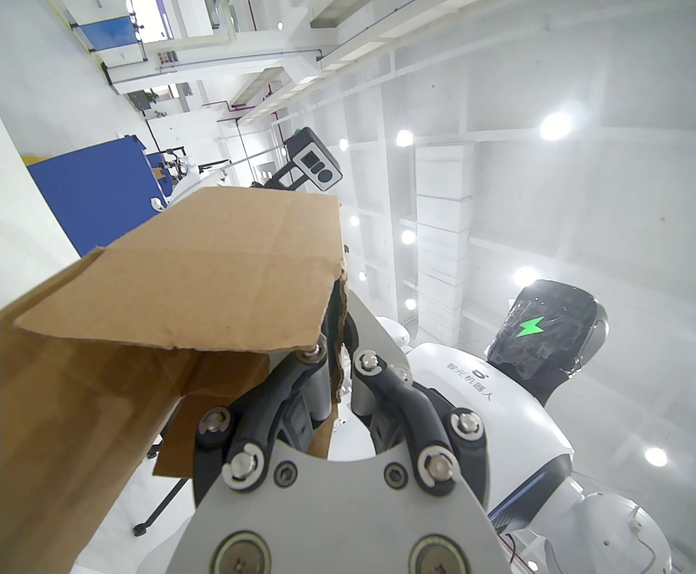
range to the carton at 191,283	0.08 metres
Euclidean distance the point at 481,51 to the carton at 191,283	4.77 metres
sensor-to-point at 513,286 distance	3.91 metres
